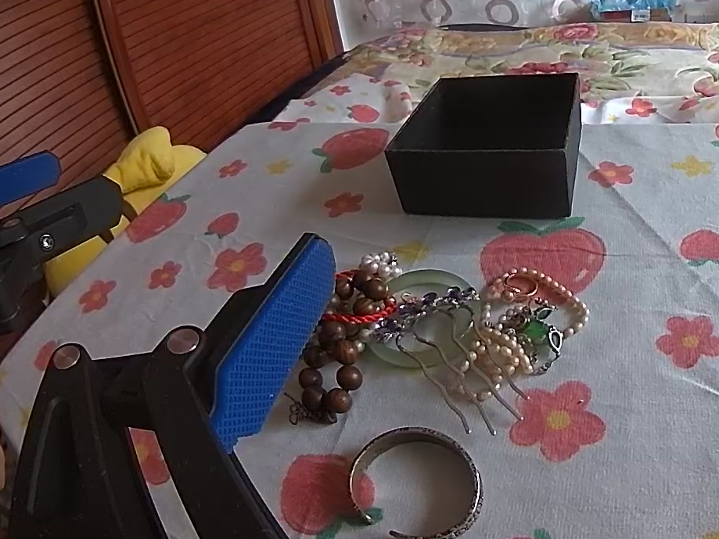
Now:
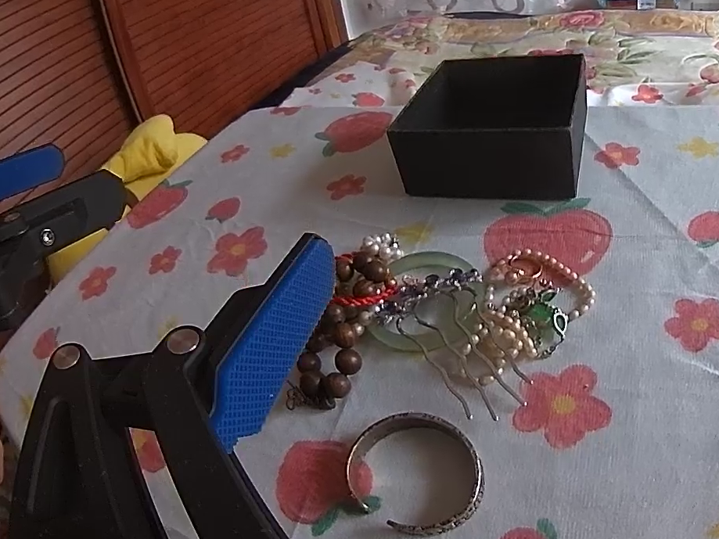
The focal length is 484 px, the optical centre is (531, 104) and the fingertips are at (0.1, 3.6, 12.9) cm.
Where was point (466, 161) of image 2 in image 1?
[463, 181]
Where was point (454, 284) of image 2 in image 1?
[452, 302]
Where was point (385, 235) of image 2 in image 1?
[383, 253]
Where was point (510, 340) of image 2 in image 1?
[506, 357]
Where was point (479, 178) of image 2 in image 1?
[475, 197]
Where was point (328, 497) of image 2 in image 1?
[332, 509]
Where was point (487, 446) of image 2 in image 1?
[485, 459]
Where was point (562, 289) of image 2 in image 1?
[557, 307]
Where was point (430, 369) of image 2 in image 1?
[429, 385]
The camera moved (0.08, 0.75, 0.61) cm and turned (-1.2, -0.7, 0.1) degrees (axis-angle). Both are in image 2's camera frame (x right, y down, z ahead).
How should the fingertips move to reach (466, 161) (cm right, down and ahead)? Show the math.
Match in image 1: (463, 181)
Lens distortion: small
Corrected for the turn = (463, 181) rotated by (1.2, 0.7, -0.1) degrees = (469, 171)
Shift in y = 171 - 161 = 10 px
Pixels from centre = 171 - 104 = 67 px
Depth = (focal length * move down - pixels from centre * move ahead) / shift = (484 * 0.75 - 67 * 0.61) / 10 = (363 - 40.87) / 10 = 322.13 / 10 = 32.2 cm
Right of the camera = (x - centre x) * depth / focal length = (466 - 531) * 32.2 / 484 = -4.3 cm
Down from the camera = (y - centre y) * depth / focal length = (161 - 104) * 32.2 / 484 = 3.8 cm
From the fingertips = (right, down, depth) - fingertips = (-4.3, 3.8, 32.2) - (0.1, 3.6, 12.9) = (-4.4, 0.2, 19.3) cm
Would the fingertips close on that exact spot? no
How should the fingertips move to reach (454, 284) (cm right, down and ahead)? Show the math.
Match in image 1: (452, 302)
Lens distortion: too large to triangulate
Depth by eye: about 25.2 cm
Right of the camera: about -4.2 cm
Down from the camera: about 9.9 cm
From the fingertips = (right, down, depth) - fingertips = (-4.2, 9.9, 25.2) - (0.1, 3.6, 12.9) = (-4.3, 6.3, 12.3) cm
Would the fingertips close on that exact spot? no
